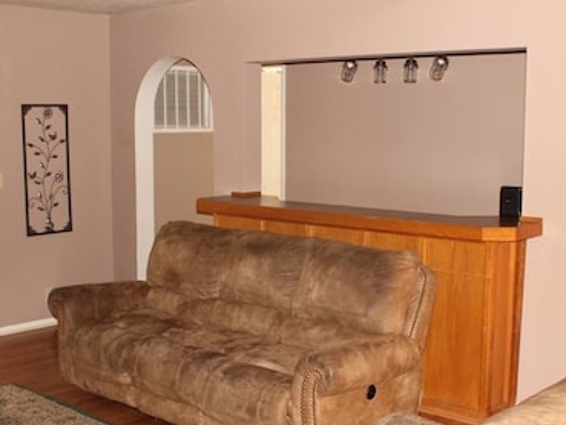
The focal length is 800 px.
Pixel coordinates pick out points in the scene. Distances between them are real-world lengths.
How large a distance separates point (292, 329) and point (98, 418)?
120 centimetres

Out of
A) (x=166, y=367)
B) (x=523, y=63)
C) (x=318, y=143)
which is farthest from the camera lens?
(x=318, y=143)

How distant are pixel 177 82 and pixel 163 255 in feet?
9.68

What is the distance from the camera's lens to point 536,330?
4.44 meters

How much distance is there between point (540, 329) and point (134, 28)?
411 centimetres

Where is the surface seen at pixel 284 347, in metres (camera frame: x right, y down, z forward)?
(0.01, 0.72, 4.23)

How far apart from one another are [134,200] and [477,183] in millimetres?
3021

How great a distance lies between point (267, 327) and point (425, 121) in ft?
6.30

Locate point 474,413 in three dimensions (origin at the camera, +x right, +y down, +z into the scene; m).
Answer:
(1.07, 1.12, 4.39)

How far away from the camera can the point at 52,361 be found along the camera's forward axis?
5599mm

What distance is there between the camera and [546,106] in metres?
4.34

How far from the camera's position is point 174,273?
505 centimetres

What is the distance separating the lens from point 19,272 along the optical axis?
6488 millimetres

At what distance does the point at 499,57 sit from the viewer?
5.03m

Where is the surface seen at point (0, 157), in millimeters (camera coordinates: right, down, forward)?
(-2203, -429, 6335)

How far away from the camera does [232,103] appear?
5966 millimetres

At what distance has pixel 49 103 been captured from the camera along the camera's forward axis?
6603 millimetres

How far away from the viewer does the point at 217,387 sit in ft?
12.6

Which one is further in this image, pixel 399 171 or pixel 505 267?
pixel 399 171

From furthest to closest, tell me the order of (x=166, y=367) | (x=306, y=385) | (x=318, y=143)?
(x=318, y=143), (x=166, y=367), (x=306, y=385)

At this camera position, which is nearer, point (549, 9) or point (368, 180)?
point (549, 9)

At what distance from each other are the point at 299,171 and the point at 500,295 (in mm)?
2282

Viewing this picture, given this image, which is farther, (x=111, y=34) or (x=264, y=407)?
(x=111, y=34)
